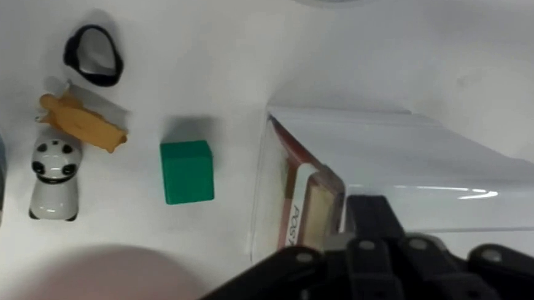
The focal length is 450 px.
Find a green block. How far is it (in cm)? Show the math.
Position in the image: (185, 156)
Endpoints: (185, 142), (190, 202)
Apparent span = √((190 - 185)² + (202 - 142)²) = 60 px
Physical span ≈ 3.8 cm
Distance from the camera = focal length × physical span / apparent span = 450 × 3.8 / 60 = 28.5 cm
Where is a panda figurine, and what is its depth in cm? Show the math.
Position in the image: (57, 154)
Endpoints: (52, 219), (58, 133)
Apparent span = √((58 - 52)² + (219 - 133)²) = 86 px
Physical span ≈ 5.2 cm
Distance from the camera = focal length × physical span / apparent span = 450 × 5.2 / 86 = 27.2 cm
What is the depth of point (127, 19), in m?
0.255
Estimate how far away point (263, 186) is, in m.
0.302
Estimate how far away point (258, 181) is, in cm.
31.6
